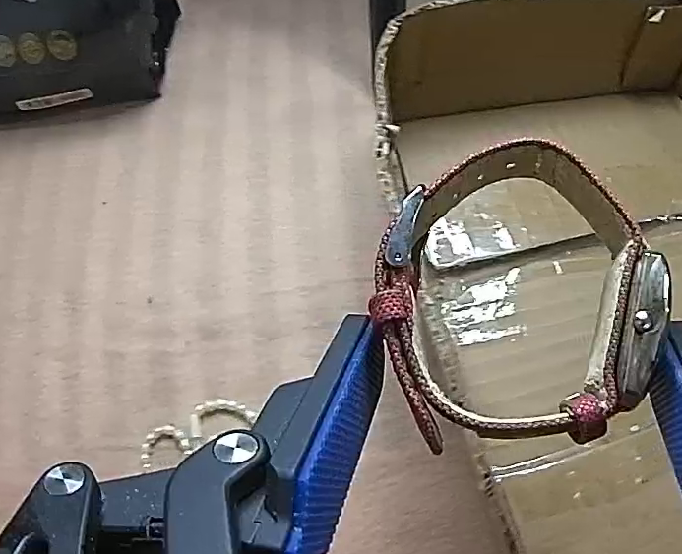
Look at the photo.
Taking depth into account, what's the distance between pixel (x=680, y=97) and pixel (x=430, y=300)? Use a full sentence. The Euclidean distance from pixel (x=680, y=97) to pixel (x=430, y=300) measures 174 mm.
How far into the scene is pixel (x=405, y=60), counting from the camera? Use a full sentence. The z-distance from the camera to pixel (x=405, y=60) is 236 mm.
depth of pixel (x=430, y=300)
Use a full sentence. The camera is separated from pixel (x=430, y=300) by 230 mm.
